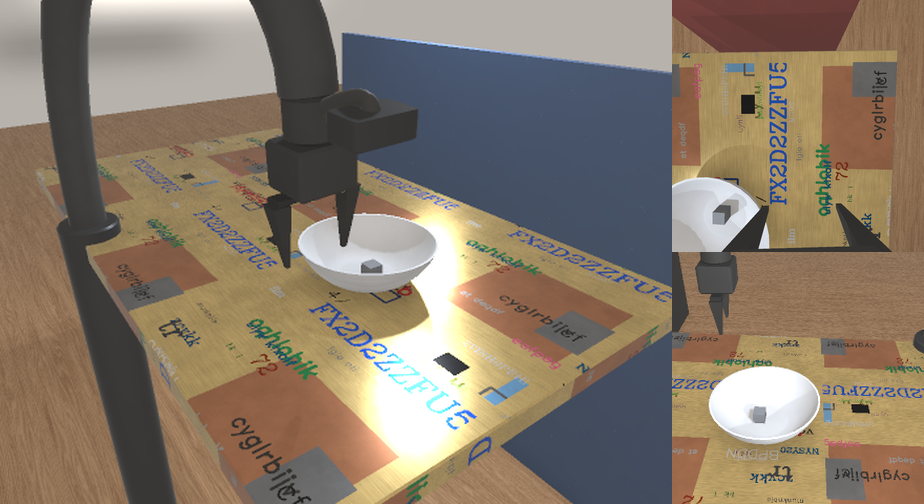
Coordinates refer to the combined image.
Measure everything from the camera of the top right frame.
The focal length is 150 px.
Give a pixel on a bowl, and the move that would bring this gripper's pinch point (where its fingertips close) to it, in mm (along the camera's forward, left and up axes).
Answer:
[698,215], offset (114, 177, -78)

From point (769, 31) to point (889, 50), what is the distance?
0.496m

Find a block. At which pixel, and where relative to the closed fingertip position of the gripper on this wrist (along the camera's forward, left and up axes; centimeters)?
(721, 215), offset (9.3, 12.5, -6.5)

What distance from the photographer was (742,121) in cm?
24.5

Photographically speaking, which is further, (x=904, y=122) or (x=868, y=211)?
(x=904, y=122)

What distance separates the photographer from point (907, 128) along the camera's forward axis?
913 mm

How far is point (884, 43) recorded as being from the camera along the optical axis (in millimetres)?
890

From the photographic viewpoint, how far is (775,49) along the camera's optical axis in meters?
0.725

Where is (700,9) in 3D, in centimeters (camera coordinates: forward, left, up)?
(45.6, 30.6, 36.6)

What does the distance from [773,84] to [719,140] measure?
0.132 m

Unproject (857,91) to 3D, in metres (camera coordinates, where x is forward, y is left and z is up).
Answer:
(0.234, -0.095, 0.056)

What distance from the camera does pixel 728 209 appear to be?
9.60 inches

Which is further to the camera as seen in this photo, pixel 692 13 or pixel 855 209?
pixel 692 13

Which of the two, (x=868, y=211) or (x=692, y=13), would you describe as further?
(x=692, y=13)

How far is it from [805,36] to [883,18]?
0.625 m

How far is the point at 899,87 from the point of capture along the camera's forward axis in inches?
35.47

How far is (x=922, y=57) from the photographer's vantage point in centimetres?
88.5

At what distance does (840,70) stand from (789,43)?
1.729 ft

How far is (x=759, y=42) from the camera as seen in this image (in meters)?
0.656
